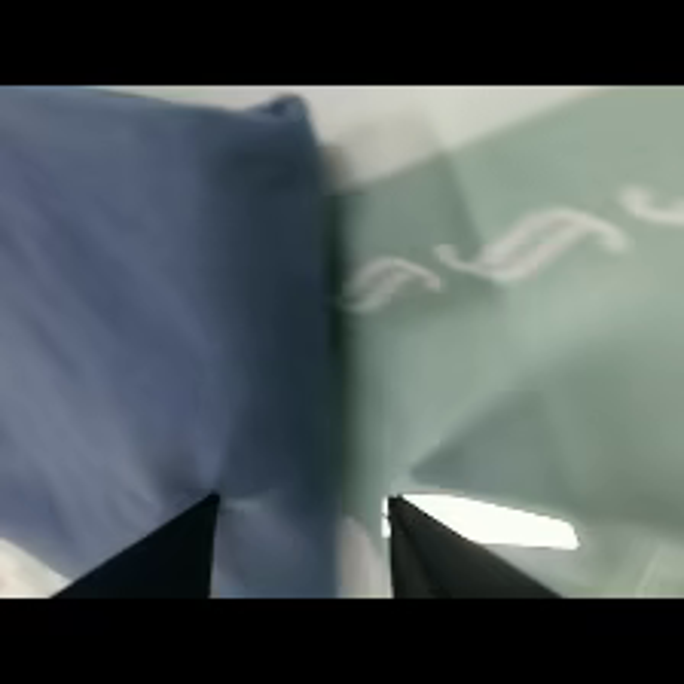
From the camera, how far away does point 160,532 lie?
0.163 metres

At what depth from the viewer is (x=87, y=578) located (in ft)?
0.451

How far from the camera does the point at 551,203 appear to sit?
0.377 feet

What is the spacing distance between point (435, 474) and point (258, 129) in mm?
86

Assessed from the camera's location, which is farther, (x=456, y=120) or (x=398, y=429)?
(x=398, y=429)

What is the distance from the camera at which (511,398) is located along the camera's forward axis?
0.139 meters

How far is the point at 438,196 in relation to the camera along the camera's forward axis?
0.127m

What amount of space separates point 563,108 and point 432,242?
1.33 inches

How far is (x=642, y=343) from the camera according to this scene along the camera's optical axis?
0.117 meters

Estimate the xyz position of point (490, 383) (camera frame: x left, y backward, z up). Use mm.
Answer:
(-39, -141, -1)

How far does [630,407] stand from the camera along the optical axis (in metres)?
0.124

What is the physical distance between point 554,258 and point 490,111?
0.027 metres

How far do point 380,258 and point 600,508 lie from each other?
6.6cm

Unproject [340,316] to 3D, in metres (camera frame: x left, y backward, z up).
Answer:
(-0.010, -0.158, 0.014)

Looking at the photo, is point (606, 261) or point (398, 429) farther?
point (398, 429)

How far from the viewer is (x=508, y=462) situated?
148mm

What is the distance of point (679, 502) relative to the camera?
12.7 centimetres

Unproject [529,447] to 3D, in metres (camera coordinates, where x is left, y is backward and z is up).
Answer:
(-0.047, -0.143, -0.014)
